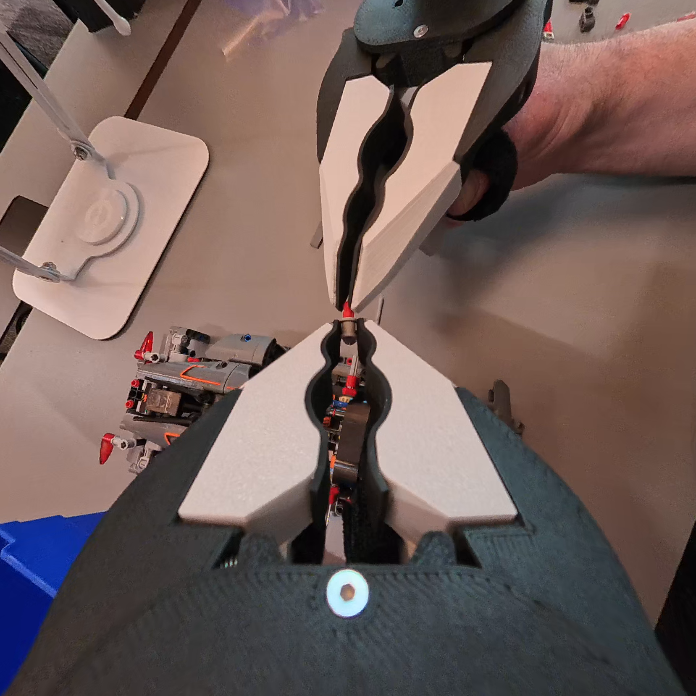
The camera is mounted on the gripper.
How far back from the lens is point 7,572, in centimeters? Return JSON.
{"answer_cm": 22.2}
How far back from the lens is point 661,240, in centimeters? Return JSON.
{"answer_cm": 23.7}
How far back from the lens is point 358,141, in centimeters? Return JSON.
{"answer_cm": 14.4}
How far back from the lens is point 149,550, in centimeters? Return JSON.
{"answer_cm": 5.7}
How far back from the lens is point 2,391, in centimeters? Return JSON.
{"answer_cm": 34.8}
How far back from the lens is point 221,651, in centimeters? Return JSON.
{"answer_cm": 4.2}
